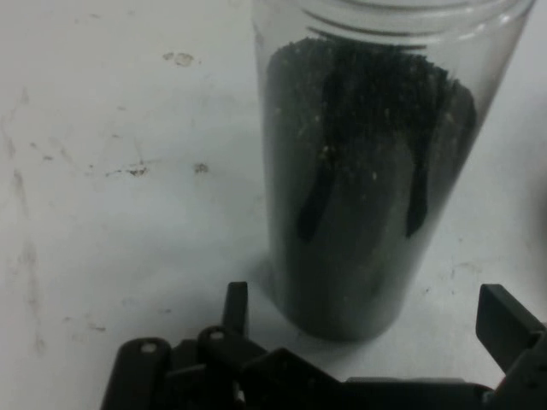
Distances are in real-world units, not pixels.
The vector from point (289, 337) to point (498, 18) has a length of 25.1 centimeters.
Along the optical axis, point (510, 190) is offset behind point (319, 184) by 12.9 centimeters.
Seen from the camera, of point (337, 315) and point (498, 18) the further one is point (498, 18).
